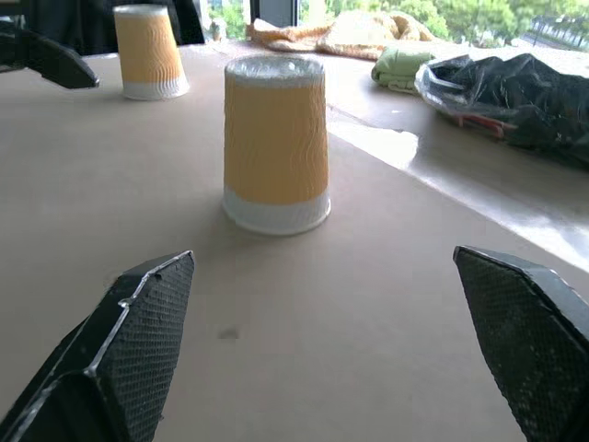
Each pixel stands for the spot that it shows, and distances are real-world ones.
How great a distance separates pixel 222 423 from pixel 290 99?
14.7 centimetres

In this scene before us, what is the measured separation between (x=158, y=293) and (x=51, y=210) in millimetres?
200

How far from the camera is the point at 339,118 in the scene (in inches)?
14.14

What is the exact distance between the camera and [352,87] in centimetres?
44.6

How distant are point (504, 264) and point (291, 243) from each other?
0.134m

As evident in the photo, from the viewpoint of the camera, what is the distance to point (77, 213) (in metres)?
0.231

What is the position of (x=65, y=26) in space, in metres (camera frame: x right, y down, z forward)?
(-0.531, -0.461, 0.857)

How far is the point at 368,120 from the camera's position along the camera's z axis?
35.6cm

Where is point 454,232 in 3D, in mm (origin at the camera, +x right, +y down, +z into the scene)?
(96, 7, 212)

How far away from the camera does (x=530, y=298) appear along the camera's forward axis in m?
0.069

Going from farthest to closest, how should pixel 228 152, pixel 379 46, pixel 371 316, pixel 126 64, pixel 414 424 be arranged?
pixel 379 46, pixel 126 64, pixel 228 152, pixel 371 316, pixel 414 424

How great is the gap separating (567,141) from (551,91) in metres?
0.042

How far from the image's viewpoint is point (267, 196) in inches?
8.22

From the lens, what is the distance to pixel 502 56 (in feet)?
1.007

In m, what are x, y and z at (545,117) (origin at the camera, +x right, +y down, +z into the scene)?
(0.204, -0.082, 0.288)

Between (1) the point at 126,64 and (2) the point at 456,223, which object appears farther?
(1) the point at 126,64

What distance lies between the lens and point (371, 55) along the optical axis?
22.43 inches

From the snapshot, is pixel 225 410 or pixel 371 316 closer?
pixel 225 410

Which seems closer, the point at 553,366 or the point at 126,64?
the point at 553,366

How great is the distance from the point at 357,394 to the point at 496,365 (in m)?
0.065

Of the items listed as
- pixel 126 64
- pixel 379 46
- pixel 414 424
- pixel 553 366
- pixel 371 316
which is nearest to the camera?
pixel 553 366

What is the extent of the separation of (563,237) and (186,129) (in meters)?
0.298

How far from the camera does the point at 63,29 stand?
0.856m
